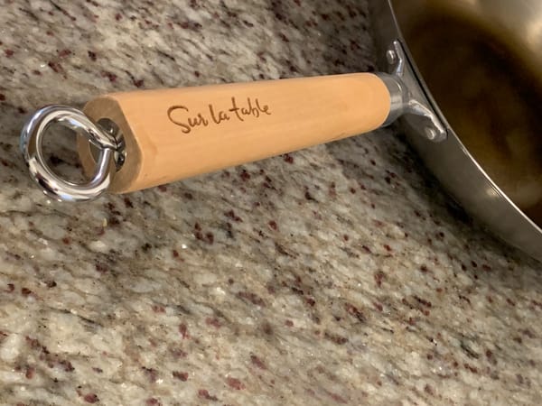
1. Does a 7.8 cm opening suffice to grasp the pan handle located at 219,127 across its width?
Yes.
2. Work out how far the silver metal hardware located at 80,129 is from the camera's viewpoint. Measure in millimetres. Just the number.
400
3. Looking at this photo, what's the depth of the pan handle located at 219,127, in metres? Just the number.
0.42
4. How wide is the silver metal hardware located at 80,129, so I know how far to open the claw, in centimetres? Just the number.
4
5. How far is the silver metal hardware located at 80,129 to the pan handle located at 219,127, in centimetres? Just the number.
6
